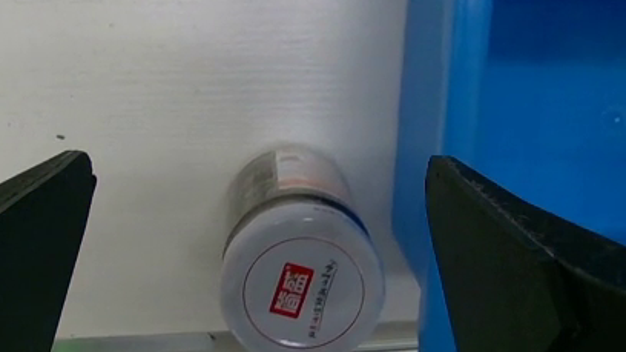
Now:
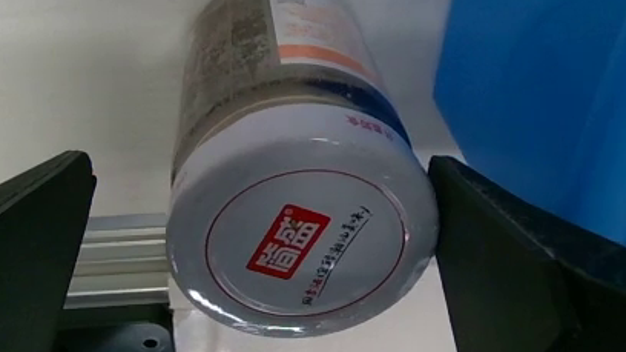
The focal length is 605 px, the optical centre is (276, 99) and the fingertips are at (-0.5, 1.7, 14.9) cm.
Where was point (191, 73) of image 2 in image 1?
[228, 207]
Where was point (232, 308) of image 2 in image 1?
[265, 344]
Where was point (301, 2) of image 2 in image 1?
[296, 159]
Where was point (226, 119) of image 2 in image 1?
[247, 219]
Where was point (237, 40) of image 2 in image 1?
[255, 184]
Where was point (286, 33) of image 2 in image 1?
[284, 177]
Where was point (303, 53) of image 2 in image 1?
[292, 186]
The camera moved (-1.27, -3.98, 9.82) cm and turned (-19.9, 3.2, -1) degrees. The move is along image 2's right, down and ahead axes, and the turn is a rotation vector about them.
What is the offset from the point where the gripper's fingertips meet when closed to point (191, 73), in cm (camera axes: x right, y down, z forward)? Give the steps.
Same point in image 1: (228, 207)
Lens distortion: small
Corrected for the turn = (228, 207) rotated by (19.9, -3.2, 1) degrees = (193, -6)
Disparity in y = -6 - 73 = -79 px
Pixels from centre = -6 - 99 = -105 px
Depth = (focal length · move down - pixels from centre · move ahead) / disparity = (605 · (-3.98) - (-105) · 9.82) / (-79) = (-2407.9 - (-1031.1)) / (-79) = -1376.8 / (-79) = 17.4 cm
Right of the camera = (x - centre x) · depth / focal length = (191 - 276) · 17.4 / 605 = -2.4 cm
Down from the camera = (y - centre y) · depth / focal length = (73 - 99) · 17.4 / 605 = -0.7 cm
From the fingertips = (right, down, depth) - fingertips = (-2.4, -0.7, 17.4) - (-0.5, 1.7, 14.9) = (-1.9, -2.4, 2.5) cm
Between the fingers? no
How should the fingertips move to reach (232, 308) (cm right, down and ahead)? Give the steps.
Same point in image 1: (265, 344)
Lens distortion: small
Corrected for the turn = (265, 344) rotated by (19.9, -3.2, 1) degrees = (231, 121)
Disparity in y = 121 - 308 = -187 px
Pixels from centre = 121 - 99 = 22 px
Depth = (focal length · move down - pixels from centre · move ahead) / disparity = (605 · (-3.98) - 22 · 9.82) / (-187) = (-2407.9 - 216.04) / (-187) = -2623.94 / (-187) = 14.0 cm
Right of the camera = (x - centre x) · depth / focal length = (232 - 276) · 14.0 / 605 = -1.0 cm
Down from the camera = (y - centre y) · depth / focal length = (308 - 99) · 14.0 / 605 = 4.8 cm
From the fingertips = (right, down, depth) - fingertips = (-1.0, 4.8, 14.0) - (-0.5, 1.7, 14.9) = (-0.5, 3.1, -0.9) cm
Between the fingers? maybe
